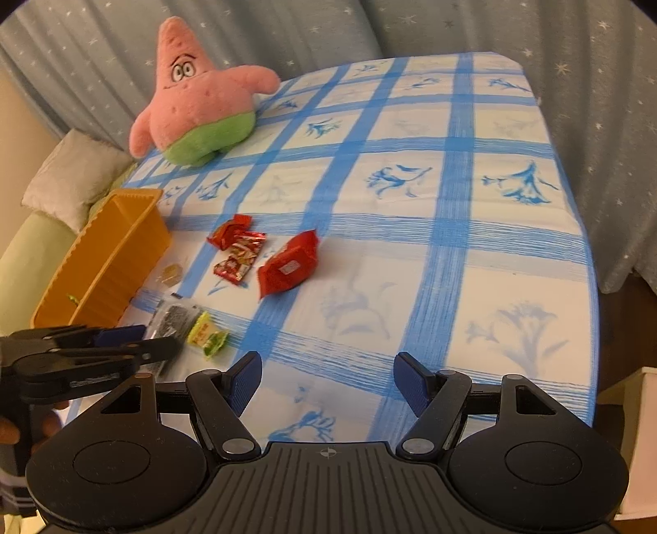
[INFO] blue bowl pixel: no blue bowl in this image
[INFO] lens-to-spot at pixel <154, 115> distance: 34.5 centimeters
[INFO] the soft pink plush star distance to camera: 33.8 centimeters
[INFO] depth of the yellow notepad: yellow notepad not found
